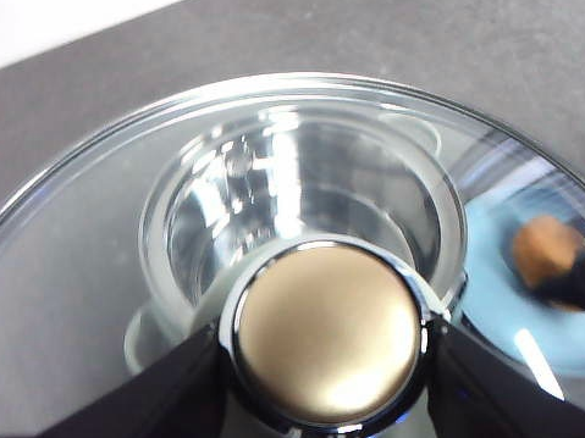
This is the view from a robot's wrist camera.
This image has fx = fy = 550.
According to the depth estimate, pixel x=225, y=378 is 11.7 centimetres from the camera.
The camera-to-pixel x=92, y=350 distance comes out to 50.6 centimetres.
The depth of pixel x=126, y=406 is 8.9 centimetres.
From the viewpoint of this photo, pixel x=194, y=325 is 14.0 centimetres away.
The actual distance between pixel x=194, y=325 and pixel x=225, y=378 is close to 2.5 centimetres.
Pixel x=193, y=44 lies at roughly 75.2 centimetres from the camera.
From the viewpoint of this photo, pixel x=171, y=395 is 9.2 centimetres away.
